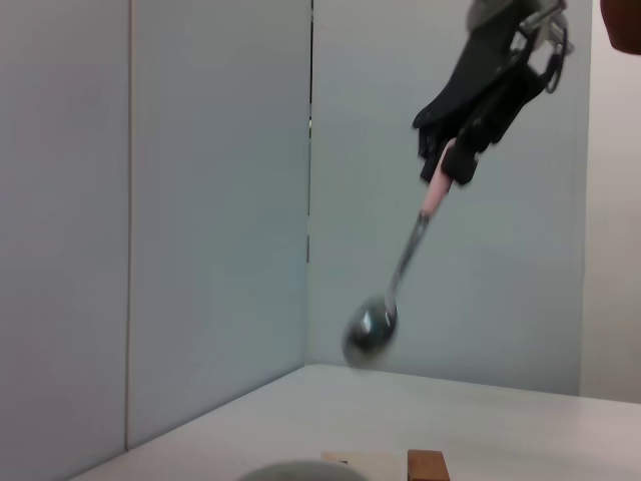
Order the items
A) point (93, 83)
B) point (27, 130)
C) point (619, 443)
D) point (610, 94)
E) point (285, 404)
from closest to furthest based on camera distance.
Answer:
point (27, 130) < point (93, 83) < point (619, 443) < point (285, 404) < point (610, 94)

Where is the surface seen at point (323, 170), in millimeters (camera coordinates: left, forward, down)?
(-15, 971, -115)

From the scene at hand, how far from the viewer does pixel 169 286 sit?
0.650 metres

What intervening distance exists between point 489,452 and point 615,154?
1442mm

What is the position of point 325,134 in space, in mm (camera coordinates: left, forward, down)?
(-18, 969, -173)

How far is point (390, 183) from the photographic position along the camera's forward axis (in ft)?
3.073

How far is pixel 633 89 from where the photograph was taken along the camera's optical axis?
1.776 meters

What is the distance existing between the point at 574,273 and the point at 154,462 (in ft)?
1.988

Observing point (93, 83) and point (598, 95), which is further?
point (598, 95)

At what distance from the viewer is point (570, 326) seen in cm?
85.7

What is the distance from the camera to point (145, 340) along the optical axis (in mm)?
618

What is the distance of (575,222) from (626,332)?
3.635 feet

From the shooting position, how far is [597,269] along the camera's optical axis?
5.918 feet

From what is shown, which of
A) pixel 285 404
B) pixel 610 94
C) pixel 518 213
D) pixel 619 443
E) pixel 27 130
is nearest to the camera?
pixel 27 130

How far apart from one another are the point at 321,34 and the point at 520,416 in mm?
632

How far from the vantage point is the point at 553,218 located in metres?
0.864

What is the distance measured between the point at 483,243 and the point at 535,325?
0.136 metres

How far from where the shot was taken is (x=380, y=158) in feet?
3.089

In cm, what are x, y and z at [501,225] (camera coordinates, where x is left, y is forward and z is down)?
(-27.1, 88.4, -2.5)

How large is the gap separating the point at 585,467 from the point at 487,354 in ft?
1.055

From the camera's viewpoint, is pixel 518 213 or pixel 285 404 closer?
pixel 285 404

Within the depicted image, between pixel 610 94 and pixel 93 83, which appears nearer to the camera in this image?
pixel 93 83

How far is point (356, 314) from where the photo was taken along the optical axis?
0.955 metres
